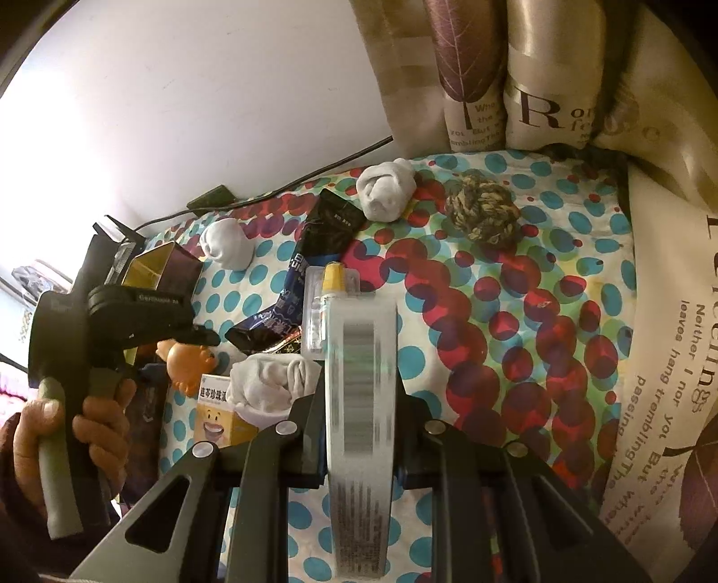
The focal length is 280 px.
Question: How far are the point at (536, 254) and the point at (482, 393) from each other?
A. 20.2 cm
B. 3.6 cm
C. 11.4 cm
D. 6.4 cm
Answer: C. 11.4 cm

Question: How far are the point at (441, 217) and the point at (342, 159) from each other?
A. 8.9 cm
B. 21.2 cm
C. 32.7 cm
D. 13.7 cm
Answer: D. 13.7 cm

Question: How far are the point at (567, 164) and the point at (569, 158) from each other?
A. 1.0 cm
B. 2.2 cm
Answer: A. 1.0 cm

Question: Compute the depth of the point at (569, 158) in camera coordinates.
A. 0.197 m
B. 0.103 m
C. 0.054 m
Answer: A. 0.197 m

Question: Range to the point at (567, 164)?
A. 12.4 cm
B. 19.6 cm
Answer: B. 19.6 cm

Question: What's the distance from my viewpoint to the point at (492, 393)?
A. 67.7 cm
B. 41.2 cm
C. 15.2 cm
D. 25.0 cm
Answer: C. 15.2 cm

